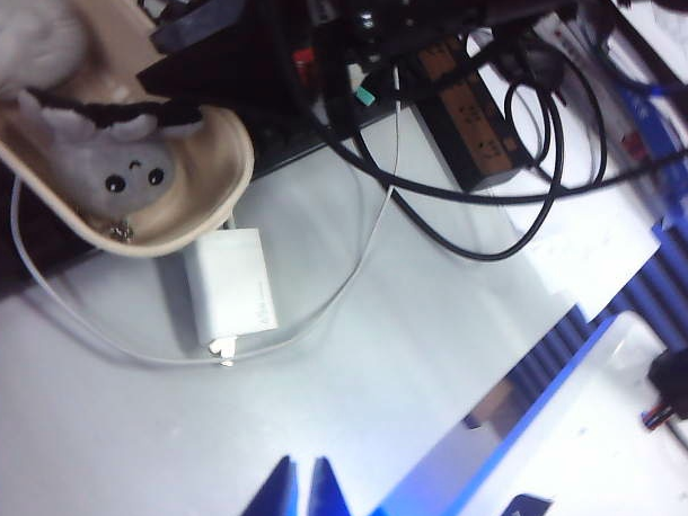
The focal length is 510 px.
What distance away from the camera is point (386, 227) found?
0.442 metres

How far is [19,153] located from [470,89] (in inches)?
16.19

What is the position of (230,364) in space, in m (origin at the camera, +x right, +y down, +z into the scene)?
(-0.072, 0.068, 0.327)

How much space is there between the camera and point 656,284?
985 mm

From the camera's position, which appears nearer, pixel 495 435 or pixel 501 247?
pixel 495 435

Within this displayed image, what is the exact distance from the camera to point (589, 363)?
497mm

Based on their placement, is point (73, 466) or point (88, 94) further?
point (88, 94)

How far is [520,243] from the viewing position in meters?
0.454

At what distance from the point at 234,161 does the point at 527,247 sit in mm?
336

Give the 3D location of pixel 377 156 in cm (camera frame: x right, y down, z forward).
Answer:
(3.1, -9.5, 47.3)

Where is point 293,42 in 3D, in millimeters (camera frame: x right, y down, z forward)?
(-20, -86, 206)

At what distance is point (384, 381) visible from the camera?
1.243 feet

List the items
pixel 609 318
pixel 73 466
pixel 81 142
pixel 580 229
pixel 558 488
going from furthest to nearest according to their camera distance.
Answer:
pixel 580 229
pixel 609 318
pixel 558 488
pixel 73 466
pixel 81 142

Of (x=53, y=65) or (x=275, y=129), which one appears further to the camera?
(x=275, y=129)

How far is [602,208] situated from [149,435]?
0.561 meters

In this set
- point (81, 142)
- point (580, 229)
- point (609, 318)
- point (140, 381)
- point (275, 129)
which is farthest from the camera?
point (580, 229)

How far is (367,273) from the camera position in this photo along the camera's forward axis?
41.3 centimetres

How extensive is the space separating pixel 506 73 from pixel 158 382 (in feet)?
1.761

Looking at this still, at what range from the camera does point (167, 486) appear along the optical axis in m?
0.287

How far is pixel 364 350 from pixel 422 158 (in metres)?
0.216

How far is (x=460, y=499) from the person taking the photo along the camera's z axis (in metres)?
0.368

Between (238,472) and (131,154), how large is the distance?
0.191 metres

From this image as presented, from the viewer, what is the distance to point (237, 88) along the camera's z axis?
0.767 feet
